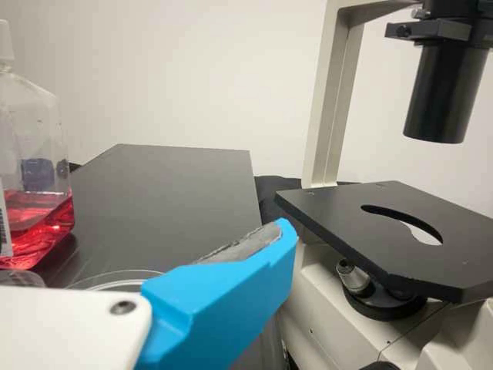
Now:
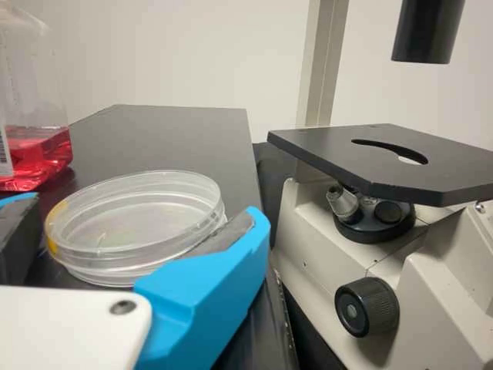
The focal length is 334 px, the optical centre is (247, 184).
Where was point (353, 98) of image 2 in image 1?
[357, 138]
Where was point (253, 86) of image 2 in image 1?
[257, 124]
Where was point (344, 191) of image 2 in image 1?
[356, 268]
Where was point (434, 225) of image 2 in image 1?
[452, 311]
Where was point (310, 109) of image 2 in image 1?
[317, 166]
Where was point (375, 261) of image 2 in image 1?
[388, 343]
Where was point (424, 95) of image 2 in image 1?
hidden
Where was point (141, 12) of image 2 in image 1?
[149, 51]
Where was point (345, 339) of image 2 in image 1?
out of view
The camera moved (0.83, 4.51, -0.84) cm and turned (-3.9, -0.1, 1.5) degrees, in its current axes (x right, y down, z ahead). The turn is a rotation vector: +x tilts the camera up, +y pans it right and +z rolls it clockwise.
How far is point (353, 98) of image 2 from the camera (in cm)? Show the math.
Same point in image 1: (357, 138)
Lens distortion: small
With the camera's turn undone = (357, 138) rotated by (3.9, 0.1, -1.5) degrees = (357, 112)
Disparity in y = 112 - 98 = 14 px
Pixels from centre = 112 - 184 = -72 px
Depth = (focal length × move down - pixels from centre × move ahead) / disparity = (334 × 4.51 - (-72) × (-0.84)) / 14 = (1506.34 - 60.48) / 14 = 1445.86 / 14 = 103.3 cm
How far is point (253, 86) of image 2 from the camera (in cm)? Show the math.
Same point in image 1: (257, 124)
Lens distortion: small
With the camera's turn undone = (257, 124) rotated by (3.9, 0.1, -1.5) degrees = (256, 100)
Disparity in y = 100 - 86 = 14 px
Pixels from centre = 100 - 184 = -84 px
Depth = (focal length × move down - pixels from centre × move ahead) / disparity = (334 × 4.51 - (-84) × (-0.84)) / 14 = (1506.34 - 70.56) / 14 = 1435.78 / 14 = 102.6 cm
